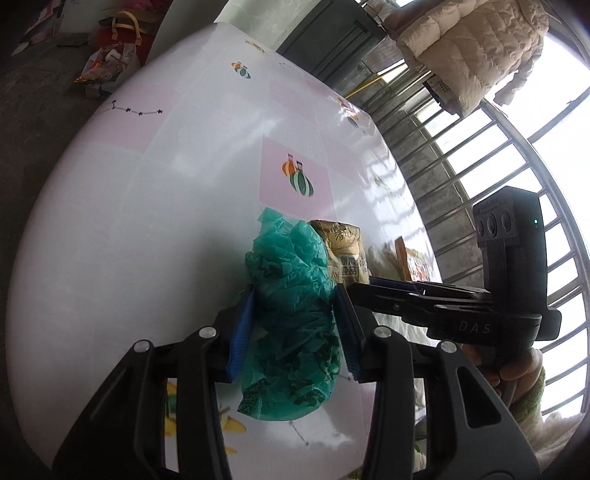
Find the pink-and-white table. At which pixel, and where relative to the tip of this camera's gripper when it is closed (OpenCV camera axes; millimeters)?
[184,185], offset (-81, -71, 17)

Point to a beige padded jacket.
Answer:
(468,48)

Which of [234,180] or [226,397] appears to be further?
[234,180]

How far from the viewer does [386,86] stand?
1382 millimetres

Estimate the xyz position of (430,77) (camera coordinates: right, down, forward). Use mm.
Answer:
(611, -716, 705)

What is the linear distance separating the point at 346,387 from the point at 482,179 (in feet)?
3.750

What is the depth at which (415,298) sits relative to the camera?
126mm

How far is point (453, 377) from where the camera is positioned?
0.047 meters

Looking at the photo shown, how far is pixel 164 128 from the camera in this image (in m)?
0.152

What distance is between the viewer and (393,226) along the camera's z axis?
1.139 feet

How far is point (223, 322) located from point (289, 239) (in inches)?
2.30

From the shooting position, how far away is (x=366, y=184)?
353 millimetres

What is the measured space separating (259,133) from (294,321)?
20.5 cm

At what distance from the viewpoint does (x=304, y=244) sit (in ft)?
0.413

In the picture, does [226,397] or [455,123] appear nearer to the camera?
[226,397]

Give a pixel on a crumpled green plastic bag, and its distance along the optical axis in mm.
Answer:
(291,321), 101 mm

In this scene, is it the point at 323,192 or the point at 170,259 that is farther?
the point at 323,192

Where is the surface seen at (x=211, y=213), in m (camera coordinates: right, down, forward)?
(-0.060, -0.016, 0.153)

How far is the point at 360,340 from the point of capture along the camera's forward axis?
0.241ft

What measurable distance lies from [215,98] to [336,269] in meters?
0.224
